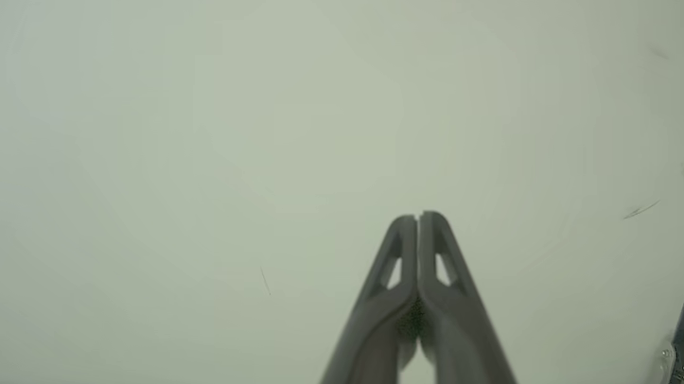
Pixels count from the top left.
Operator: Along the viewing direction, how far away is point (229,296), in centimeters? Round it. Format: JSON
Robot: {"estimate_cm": 87}
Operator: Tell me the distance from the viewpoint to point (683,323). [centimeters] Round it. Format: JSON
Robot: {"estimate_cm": 79}
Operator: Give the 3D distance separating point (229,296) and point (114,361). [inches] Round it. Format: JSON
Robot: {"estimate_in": 12}
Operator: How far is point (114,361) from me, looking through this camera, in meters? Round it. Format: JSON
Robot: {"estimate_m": 0.94}
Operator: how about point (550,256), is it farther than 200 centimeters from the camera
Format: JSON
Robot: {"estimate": false}
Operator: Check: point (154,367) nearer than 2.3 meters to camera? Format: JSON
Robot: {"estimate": true}
